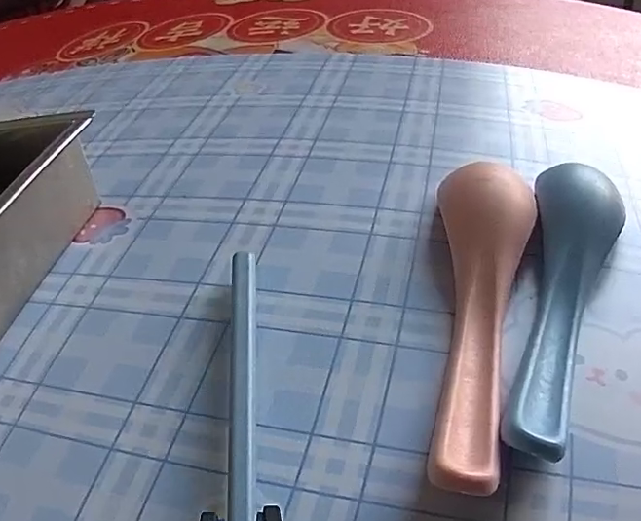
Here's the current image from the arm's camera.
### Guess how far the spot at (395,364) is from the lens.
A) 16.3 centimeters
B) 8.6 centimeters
A) 16.3 centimeters

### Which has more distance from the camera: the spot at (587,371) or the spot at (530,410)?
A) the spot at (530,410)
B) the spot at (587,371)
B) the spot at (587,371)

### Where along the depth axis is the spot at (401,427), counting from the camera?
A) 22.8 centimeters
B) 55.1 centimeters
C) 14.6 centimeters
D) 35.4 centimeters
C) 14.6 centimeters

